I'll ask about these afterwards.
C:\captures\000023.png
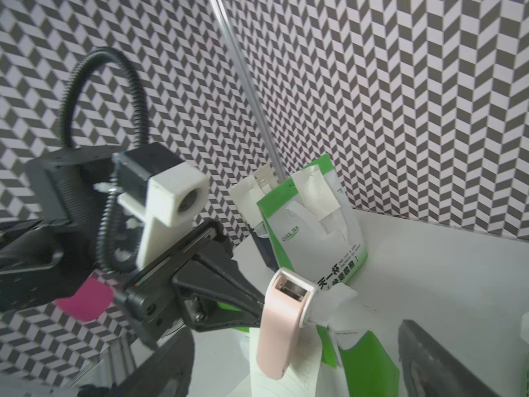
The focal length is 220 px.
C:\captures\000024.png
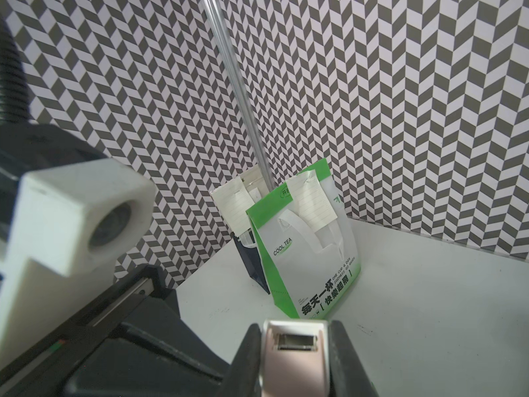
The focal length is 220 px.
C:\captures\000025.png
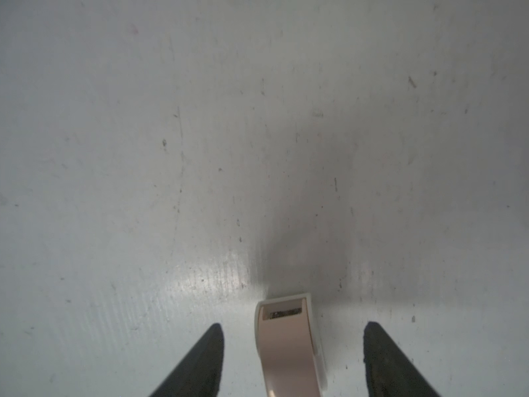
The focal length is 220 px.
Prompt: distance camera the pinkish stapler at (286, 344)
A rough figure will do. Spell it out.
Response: ninety-four millimetres

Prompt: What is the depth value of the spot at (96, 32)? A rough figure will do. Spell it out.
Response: one hundred five millimetres

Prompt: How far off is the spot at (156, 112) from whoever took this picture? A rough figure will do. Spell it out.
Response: one hundred seven millimetres

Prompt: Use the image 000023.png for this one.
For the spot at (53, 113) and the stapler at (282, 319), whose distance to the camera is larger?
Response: the spot at (53, 113)

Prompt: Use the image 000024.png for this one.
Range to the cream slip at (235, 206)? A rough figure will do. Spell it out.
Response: four hundred sixty-three millimetres

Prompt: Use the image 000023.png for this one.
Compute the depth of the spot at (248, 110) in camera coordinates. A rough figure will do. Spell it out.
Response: eight hundred one millimetres

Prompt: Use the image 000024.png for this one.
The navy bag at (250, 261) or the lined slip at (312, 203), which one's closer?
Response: the lined slip

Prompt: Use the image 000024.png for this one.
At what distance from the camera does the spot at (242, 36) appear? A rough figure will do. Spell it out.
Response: six hundred thirty-seven millimetres

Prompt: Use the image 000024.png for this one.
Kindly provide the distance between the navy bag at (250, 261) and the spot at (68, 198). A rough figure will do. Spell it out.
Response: four hundred seventy-seven millimetres

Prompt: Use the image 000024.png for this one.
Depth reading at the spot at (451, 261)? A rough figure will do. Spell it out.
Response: four hundred fifty millimetres

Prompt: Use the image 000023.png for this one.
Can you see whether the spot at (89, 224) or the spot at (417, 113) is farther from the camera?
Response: the spot at (417, 113)

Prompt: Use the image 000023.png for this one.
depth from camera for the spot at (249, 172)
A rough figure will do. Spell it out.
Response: eight hundred forty-seven millimetres

